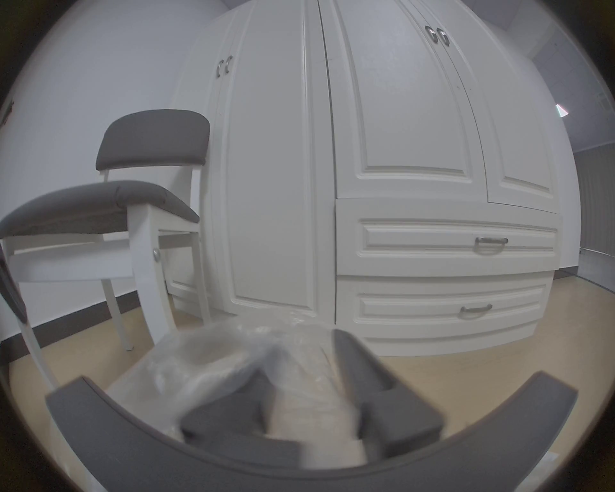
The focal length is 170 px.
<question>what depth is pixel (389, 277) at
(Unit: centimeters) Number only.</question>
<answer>37.1</answer>
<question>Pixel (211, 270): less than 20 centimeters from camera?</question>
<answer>no</answer>
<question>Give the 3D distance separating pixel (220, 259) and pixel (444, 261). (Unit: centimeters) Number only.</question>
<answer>64.2</answer>
